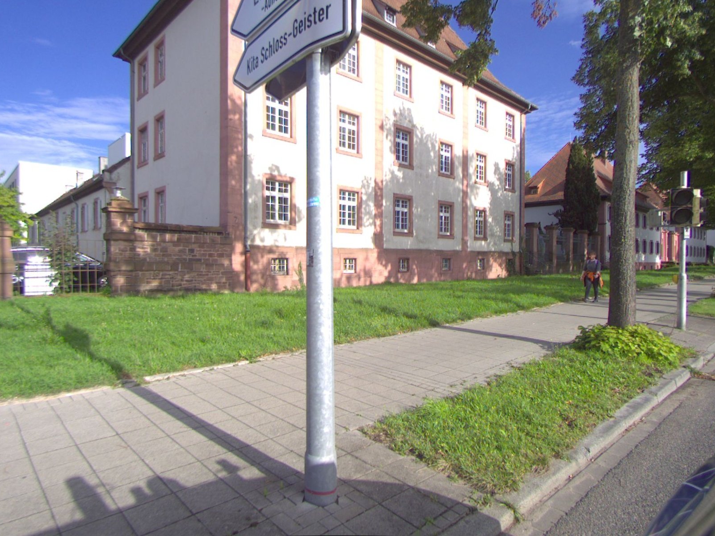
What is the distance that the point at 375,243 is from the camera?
67.9 ft

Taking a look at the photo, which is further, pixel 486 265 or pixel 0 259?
pixel 486 265

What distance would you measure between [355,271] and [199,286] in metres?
7.40

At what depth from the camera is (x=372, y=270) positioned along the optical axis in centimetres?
2063

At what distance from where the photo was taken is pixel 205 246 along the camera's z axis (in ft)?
47.9

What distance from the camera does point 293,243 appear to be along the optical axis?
1744cm

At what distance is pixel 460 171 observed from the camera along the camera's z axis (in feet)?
84.3

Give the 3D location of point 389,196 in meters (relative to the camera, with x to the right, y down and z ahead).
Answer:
(1.50, -3.30, 21.37)

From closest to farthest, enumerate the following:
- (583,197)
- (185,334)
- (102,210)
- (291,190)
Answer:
(185,334)
(102,210)
(291,190)
(583,197)

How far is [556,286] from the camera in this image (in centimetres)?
1687

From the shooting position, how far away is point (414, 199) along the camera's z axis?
22.8m

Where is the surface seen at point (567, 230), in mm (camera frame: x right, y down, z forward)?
(17610, -3009, 37884)

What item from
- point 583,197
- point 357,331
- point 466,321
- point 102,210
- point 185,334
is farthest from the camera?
point 583,197

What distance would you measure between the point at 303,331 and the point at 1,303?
24.4 ft

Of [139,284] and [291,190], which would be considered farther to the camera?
[291,190]

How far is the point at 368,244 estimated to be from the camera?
20389 millimetres

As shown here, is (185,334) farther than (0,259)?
No

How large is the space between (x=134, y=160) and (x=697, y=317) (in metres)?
23.7

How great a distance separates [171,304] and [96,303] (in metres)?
1.62

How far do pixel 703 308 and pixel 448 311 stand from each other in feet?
25.2

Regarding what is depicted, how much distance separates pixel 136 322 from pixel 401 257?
15777mm

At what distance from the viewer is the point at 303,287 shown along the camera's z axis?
14.6m

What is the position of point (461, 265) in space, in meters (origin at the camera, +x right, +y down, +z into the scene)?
(6.02, -0.17, 25.86)
